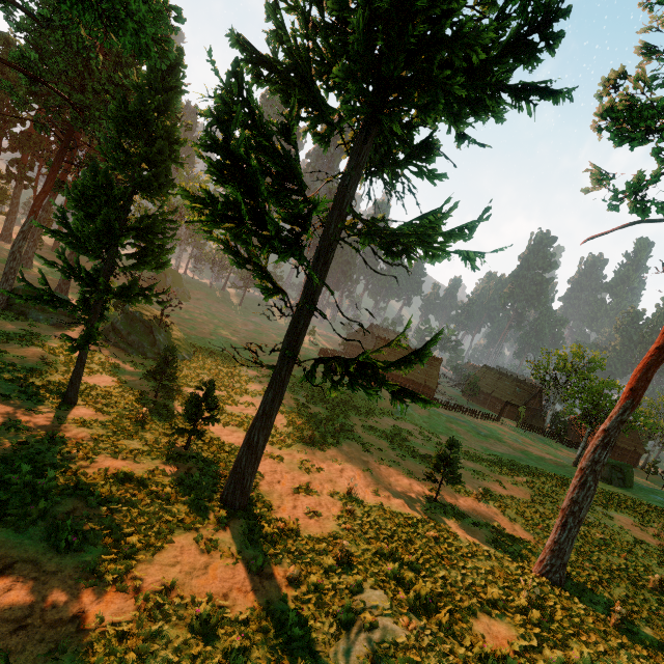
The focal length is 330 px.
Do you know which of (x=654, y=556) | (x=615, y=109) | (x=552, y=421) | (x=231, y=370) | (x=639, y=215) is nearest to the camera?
(x=639, y=215)

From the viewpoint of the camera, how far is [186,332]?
132 feet

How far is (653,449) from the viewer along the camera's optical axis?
61188 mm

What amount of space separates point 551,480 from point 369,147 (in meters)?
30.2

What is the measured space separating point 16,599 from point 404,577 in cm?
997

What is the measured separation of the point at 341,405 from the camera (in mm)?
33312

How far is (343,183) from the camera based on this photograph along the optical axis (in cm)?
1121

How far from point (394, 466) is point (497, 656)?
13.4 m

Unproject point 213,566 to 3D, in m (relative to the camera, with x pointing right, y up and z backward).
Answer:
(-3.21, -6.36, -8.98)

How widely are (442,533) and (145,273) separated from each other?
228 ft

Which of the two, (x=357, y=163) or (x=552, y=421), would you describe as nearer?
(x=357, y=163)

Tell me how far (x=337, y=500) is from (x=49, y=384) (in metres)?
15.5

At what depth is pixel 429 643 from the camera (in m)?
7.48

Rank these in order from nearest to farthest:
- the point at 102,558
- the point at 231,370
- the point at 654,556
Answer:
the point at 102,558 < the point at 654,556 < the point at 231,370

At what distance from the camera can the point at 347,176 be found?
11.2 m

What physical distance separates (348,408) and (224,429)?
15396 millimetres

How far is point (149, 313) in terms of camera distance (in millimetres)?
31125

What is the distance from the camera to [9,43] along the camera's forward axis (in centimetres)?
4406

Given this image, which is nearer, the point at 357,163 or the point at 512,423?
the point at 357,163

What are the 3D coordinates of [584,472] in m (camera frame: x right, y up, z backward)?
(9.84, -5.48, -12.94)

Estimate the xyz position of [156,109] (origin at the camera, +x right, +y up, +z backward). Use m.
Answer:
(-7.37, 9.33, -13.92)

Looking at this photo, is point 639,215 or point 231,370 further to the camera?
point 231,370

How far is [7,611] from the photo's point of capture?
20.1 feet
